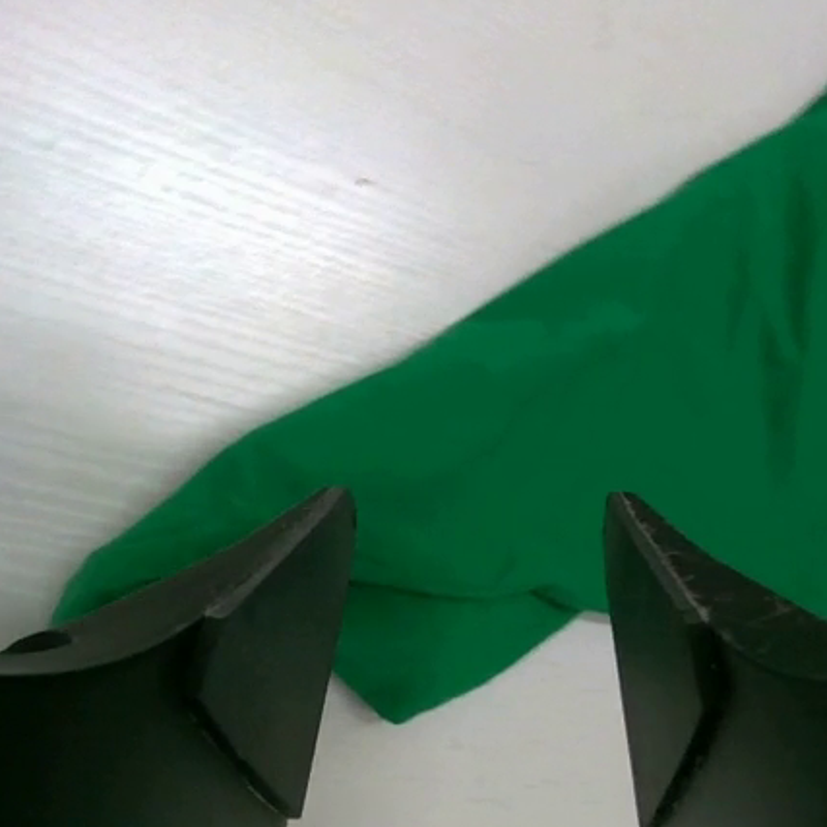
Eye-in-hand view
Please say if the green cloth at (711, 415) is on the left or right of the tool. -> Confirmed: right.
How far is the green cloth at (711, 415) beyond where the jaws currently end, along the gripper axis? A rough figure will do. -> Approx. 4 in.
